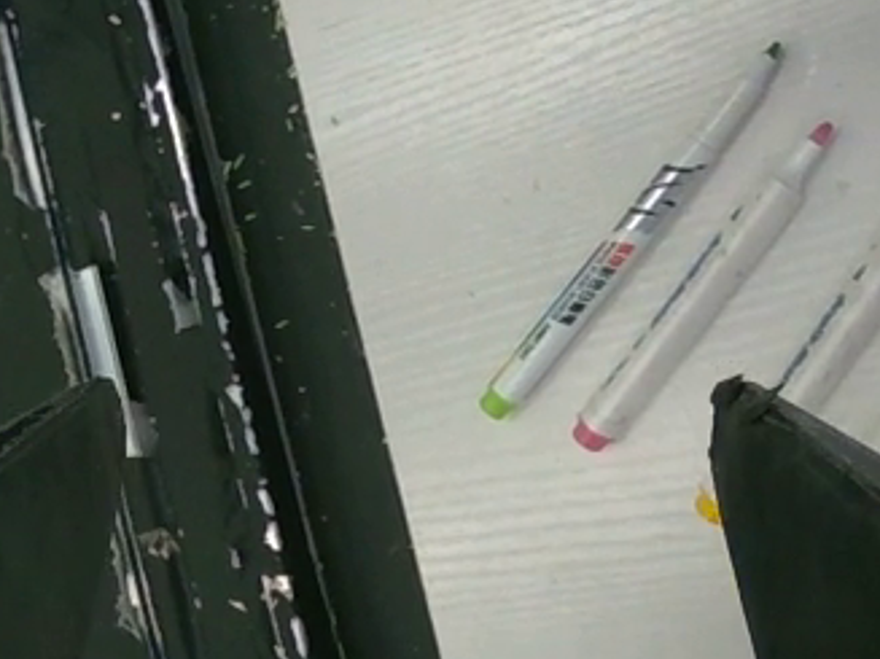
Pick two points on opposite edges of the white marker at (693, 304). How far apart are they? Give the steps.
True size ≈ 10.9 cm
Edge pixels: (586, 444), (831, 127)
Size in pixels = √((831 − 586)² + (444 − 127)²) = 401 px
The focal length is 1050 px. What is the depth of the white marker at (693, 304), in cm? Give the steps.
Distance = focal length × true size ÷ size in pixels = 1050 × 10.9 ÷ 401 = 28.5 cm
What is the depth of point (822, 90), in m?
0.280
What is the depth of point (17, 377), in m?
0.388
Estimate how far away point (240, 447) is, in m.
0.356
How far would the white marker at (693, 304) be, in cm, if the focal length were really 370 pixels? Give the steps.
Distance = focal length × true size ÷ size in pixels = 370 × 10.9 ÷ 401 = 10.1 cm
